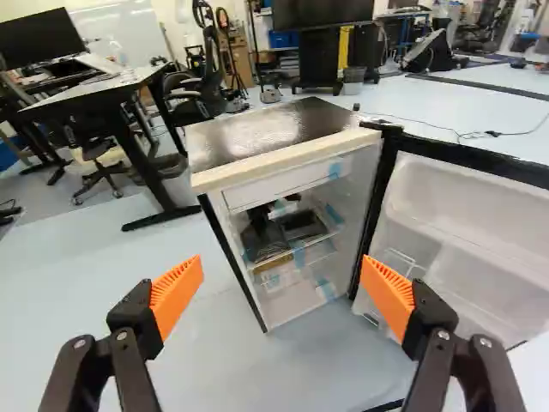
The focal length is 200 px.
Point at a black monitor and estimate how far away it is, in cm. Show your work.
Location: (292, 15)
Edge pixels: (273, 15), (371, 15)
Size in the image = 371 − 273 = 98 px
Physical size ≈ 151.8 cm
Depth = focal length × physical size ÷ size in the image = 200 × 151.8 ÷ 98 = 309.8 cm
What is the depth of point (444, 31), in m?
3.662
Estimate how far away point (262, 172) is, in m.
0.419
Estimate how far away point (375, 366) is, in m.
0.775
